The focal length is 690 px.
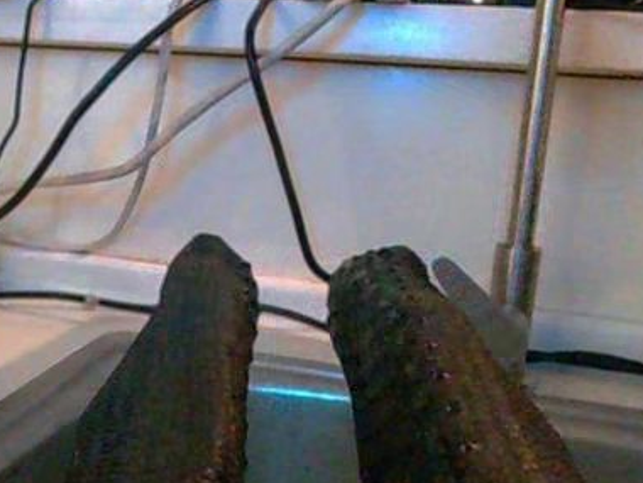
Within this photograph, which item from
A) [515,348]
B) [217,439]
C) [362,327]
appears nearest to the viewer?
[217,439]

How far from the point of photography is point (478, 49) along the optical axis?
0.438m

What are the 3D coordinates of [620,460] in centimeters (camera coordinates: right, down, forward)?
(16.0, 11.8, 38.9)

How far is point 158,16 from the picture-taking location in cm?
46.1

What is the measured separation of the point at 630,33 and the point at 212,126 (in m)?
0.271

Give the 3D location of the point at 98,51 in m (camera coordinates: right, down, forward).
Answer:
(-0.167, -0.142, 0.487)

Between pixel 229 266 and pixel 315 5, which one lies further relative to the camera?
pixel 315 5

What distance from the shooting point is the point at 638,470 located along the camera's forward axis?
1.272 feet

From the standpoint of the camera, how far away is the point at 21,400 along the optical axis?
348mm

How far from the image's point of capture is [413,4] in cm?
43.6

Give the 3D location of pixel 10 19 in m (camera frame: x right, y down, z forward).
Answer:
(-0.232, -0.166, 0.478)

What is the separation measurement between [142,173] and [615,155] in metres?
0.315

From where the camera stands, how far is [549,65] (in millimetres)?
395

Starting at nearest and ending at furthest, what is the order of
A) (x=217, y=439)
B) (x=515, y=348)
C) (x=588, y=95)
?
(x=217, y=439), (x=515, y=348), (x=588, y=95)

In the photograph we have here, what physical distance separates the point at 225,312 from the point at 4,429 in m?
0.288

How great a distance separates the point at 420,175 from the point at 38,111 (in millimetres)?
291

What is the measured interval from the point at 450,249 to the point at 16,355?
291mm

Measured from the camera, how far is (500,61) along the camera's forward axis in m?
0.439

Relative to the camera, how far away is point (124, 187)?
0.494 meters

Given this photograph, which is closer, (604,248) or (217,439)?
(217,439)

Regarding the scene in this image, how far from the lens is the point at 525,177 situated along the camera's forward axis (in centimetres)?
41.1
